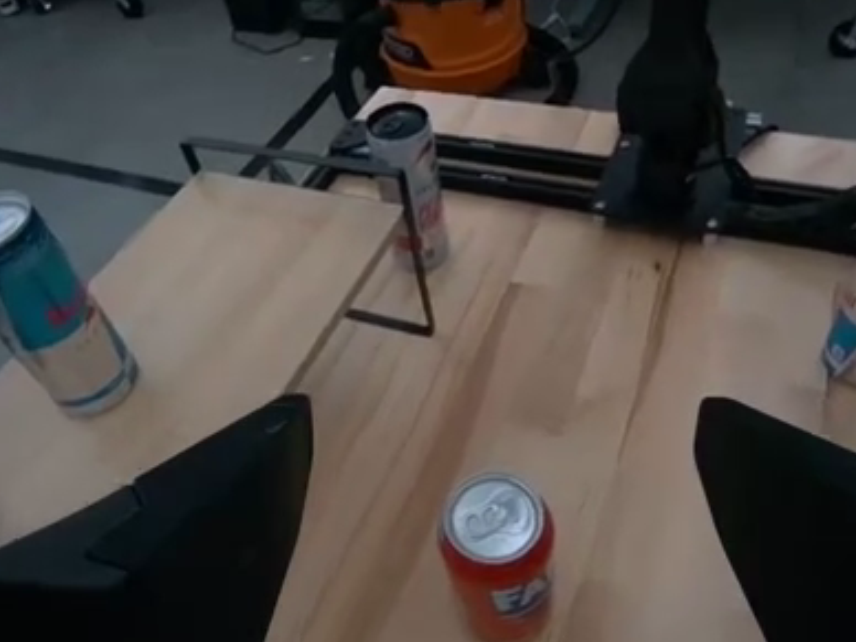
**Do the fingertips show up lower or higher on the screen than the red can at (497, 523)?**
higher

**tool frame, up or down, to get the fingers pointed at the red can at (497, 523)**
down

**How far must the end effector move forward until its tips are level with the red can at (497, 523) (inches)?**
8.9

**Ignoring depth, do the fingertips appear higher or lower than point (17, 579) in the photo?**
higher

